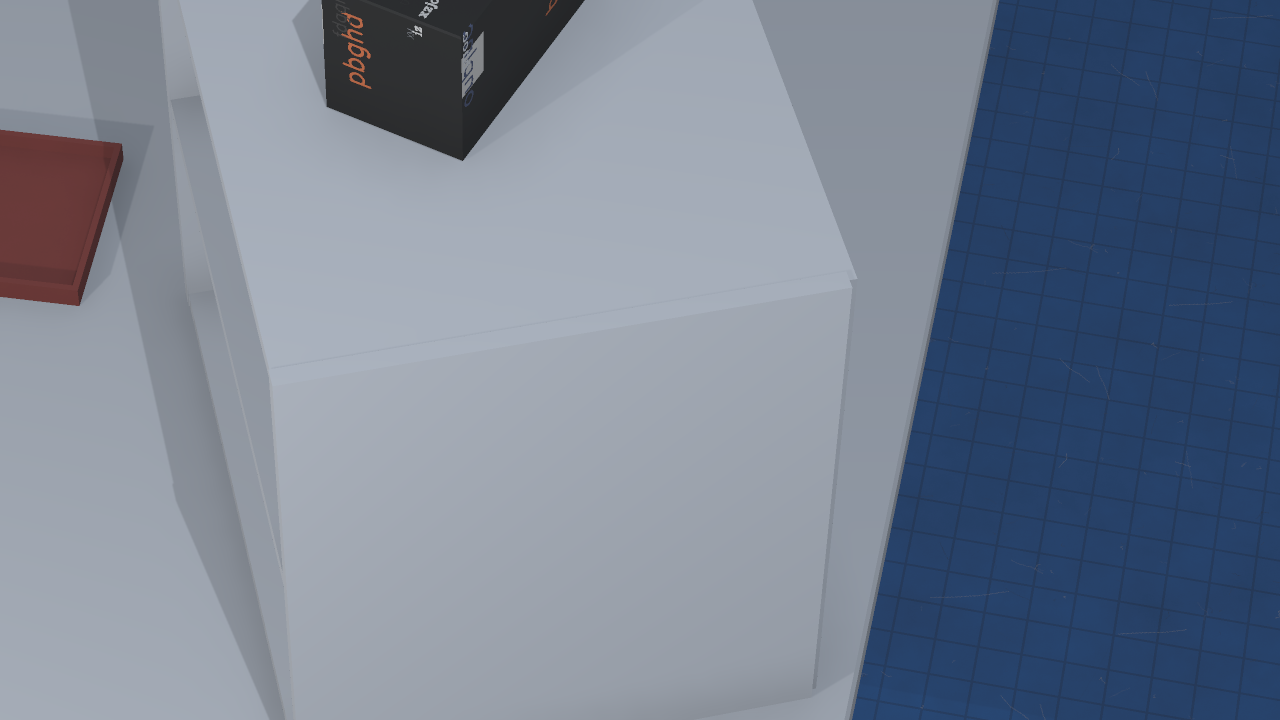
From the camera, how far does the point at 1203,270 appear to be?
2.89m

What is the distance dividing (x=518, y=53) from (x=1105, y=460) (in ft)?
3.92

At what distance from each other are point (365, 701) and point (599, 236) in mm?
255

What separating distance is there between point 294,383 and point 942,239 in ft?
1.76

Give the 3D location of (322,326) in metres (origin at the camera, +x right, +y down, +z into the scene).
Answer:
(-0.127, -0.013, 1.581)

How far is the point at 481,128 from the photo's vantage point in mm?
1646

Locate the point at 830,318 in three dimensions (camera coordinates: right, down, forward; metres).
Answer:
(0.078, -0.017, 1.612)

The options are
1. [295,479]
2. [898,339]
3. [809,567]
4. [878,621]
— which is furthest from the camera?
[878,621]

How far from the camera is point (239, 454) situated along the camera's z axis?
1.89 metres

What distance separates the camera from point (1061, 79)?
3013mm

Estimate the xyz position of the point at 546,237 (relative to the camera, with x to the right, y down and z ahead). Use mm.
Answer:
(-38, -50, 1615)

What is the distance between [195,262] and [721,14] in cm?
36.2

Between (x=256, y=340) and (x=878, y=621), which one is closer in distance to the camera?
(x=256, y=340)

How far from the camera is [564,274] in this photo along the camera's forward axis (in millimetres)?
1602

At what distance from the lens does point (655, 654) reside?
1761 millimetres

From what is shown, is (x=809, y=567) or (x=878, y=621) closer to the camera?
(x=809, y=567)

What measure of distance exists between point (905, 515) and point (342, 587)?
111.0 centimetres

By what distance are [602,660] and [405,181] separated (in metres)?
0.25

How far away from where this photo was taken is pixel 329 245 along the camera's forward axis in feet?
5.28

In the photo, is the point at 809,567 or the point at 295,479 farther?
the point at 809,567

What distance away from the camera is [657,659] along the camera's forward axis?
1.76 meters

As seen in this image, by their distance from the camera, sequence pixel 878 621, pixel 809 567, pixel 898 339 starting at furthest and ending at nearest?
pixel 878 621 → pixel 898 339 → pixel 809 567

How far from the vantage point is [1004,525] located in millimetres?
2730
